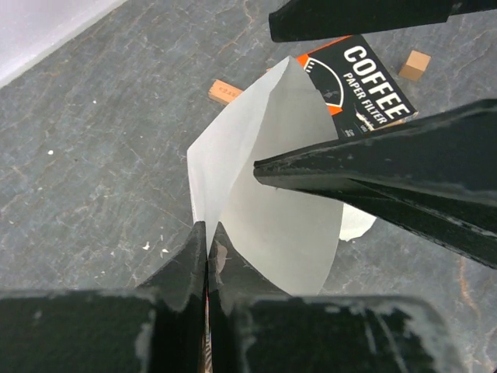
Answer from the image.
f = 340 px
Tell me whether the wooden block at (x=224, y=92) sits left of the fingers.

no

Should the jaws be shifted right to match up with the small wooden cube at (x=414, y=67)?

yes

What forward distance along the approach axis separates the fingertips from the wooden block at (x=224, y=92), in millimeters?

318 millimeters

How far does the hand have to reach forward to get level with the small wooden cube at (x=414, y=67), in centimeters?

32.0 centimeters

